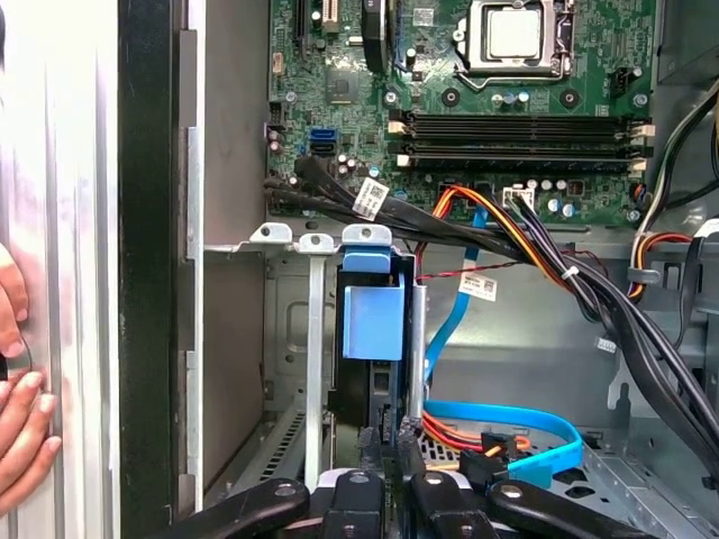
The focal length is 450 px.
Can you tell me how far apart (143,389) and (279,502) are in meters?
0.078

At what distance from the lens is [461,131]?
0.917 feet

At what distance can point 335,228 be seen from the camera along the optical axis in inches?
11.50

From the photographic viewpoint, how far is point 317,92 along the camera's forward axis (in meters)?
0.294

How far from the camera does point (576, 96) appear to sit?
0.920 feet

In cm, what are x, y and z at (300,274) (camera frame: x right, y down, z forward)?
(-4.1, -0.1, 31.6)

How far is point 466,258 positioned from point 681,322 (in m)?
0.109

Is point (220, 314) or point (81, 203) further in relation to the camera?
point (81, 203)

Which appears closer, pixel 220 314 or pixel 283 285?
pixel 220 314

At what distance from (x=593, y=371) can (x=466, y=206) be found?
0.149 metres

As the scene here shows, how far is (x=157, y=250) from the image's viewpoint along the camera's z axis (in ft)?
0.480

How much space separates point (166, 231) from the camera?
0.479ft

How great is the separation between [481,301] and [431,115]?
0.130 metres

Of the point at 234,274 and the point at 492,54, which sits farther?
the point at 492,54

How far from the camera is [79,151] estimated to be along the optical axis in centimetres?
32.8

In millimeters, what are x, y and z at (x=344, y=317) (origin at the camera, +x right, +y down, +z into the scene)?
(-5, 15, 159)

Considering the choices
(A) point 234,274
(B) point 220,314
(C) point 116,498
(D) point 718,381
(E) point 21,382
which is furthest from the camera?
(E) point 21,382

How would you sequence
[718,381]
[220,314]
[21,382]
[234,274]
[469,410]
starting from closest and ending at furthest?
1. [469,410]
2. [220,314]
3. [234,274]
4. [718,381]
5. [21,382]

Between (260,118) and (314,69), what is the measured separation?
0.051 meters

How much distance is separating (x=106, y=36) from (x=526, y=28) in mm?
294

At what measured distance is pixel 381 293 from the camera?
15.7 cm

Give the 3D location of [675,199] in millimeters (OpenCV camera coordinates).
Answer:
(208, -50, 289)

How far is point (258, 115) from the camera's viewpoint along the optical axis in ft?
0.917
